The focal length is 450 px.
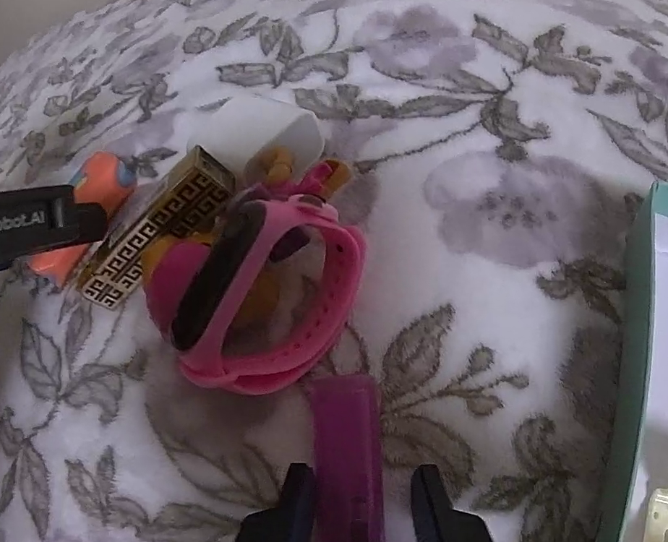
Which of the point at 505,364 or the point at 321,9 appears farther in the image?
the point at 321,9

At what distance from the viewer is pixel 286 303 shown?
0.511 feet

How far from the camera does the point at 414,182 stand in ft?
0.560

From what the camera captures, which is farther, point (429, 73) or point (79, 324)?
point (429, 73)

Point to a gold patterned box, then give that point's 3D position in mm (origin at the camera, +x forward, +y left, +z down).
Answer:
(163,227), at (153, 62, -18)

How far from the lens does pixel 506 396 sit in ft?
0.402

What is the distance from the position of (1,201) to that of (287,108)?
113mm

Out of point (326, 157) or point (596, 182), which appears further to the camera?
point (326, 157)

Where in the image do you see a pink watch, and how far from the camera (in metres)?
[264,292], 0.141 metres

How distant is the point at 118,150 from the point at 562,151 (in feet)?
0.748

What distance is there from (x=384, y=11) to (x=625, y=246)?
19.2 cm

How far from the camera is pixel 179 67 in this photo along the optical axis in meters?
0.272

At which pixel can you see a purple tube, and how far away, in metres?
(350,516), 0.107 metres

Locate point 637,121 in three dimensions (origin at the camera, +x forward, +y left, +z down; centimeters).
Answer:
(16.6, -13.8, -7.8)

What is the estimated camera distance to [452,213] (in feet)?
0.524

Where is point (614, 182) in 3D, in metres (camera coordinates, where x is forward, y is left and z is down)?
(0.152, -0.111, -0.041)

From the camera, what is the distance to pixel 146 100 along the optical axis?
260 millimetres

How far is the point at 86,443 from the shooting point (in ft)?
0.482

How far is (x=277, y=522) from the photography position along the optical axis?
86 millimetres

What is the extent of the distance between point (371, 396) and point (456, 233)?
0.221 ft
